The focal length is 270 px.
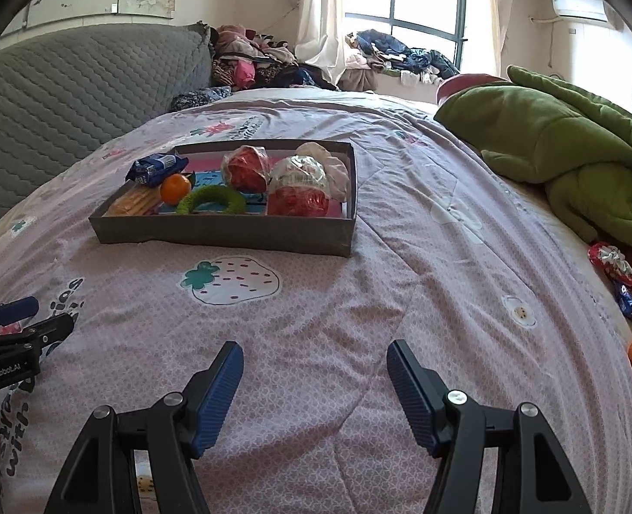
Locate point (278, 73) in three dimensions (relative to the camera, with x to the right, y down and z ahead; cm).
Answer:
(-26.3, -131.6, 156.4)

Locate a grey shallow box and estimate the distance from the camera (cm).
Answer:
[224,232], 22.2 cm

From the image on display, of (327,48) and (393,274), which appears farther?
(327,48)

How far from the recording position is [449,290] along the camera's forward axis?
181mm

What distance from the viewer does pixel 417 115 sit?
690 mm

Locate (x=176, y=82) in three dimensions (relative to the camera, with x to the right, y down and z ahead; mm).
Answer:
(-731, -938, 1044)

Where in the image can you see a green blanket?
(579,154)

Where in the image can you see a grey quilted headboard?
[72,89]

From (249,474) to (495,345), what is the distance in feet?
0.543

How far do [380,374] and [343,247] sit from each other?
11.5cm

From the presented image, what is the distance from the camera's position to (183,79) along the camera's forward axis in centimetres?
108.9

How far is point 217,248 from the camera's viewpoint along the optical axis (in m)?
0.226

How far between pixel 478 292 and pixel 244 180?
24.1 cm

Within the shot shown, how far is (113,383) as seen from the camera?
0.364 ft

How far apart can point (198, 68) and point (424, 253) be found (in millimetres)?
1721

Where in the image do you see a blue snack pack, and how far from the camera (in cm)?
(157,167), 26.7 cm

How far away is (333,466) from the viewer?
3.75 inches

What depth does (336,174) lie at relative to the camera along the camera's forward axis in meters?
0.283

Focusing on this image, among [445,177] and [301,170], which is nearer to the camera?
[301,170]

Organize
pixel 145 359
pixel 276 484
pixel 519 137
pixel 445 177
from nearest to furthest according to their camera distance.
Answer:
pixel 276 484 < pixel 145 359 < pixel 445 177 < pixel 519 137

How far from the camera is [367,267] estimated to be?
0.205m

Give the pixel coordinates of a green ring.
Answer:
(211, 199)
